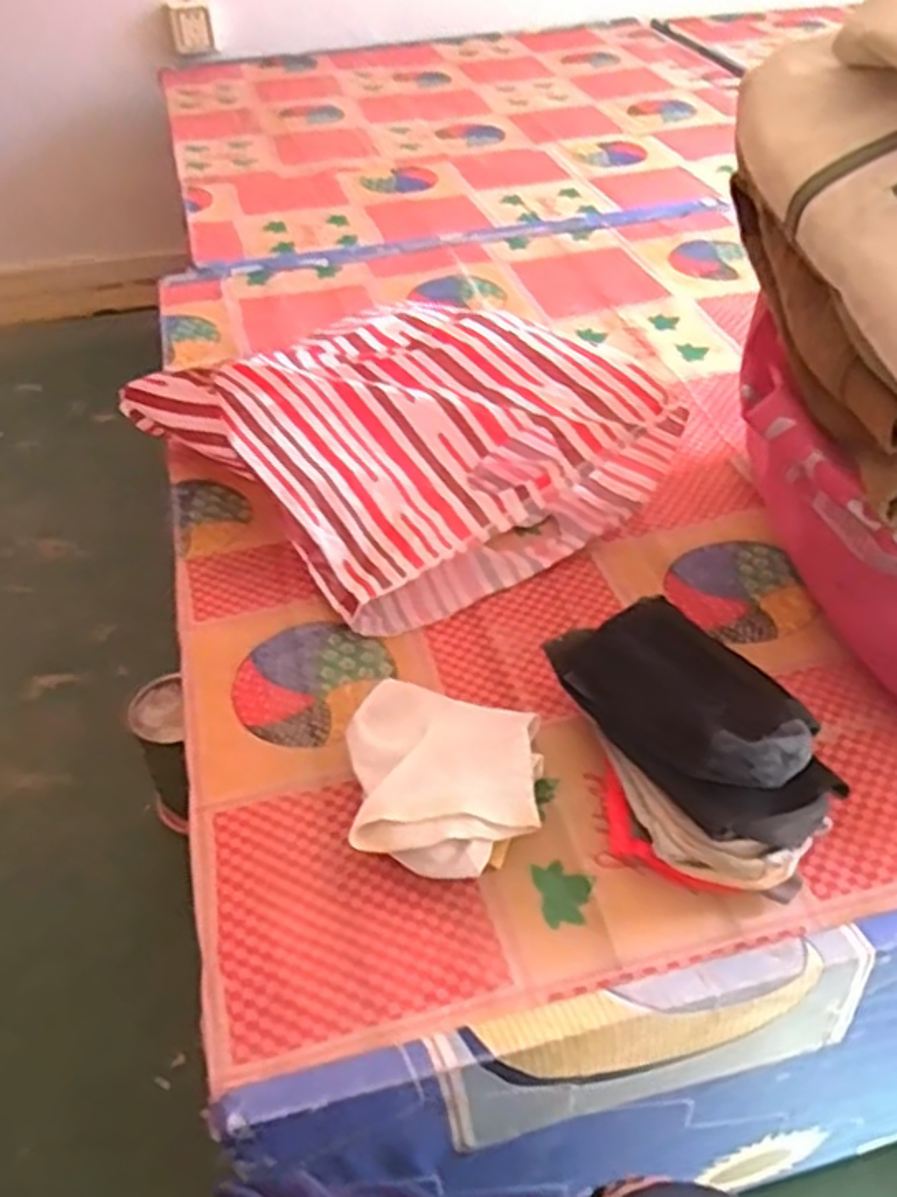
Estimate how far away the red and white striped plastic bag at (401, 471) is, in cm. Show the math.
Opposite edges: (122, 392), (684, 425)
Real size ≈ 46.6 cm
Apparent size = sqrt((684 - 122)^2 + (425 - 392)^2) = 563 px
Focal length ≈ 950 px
Depth = focal length * real size / apparent size = 950 * 46.6 / 563 = 78.6 cm
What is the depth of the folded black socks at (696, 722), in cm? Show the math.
Opposite edges: (574, 630), (801, 844)
Real size ≈ 17.6 cm
Apparent size = sqrt((801 - 574)^2 + (844 - 630)^2) = 312 px
Depth = focal length * real size / apparent size = 950 * 17.6 / 312 = 53.6 cm
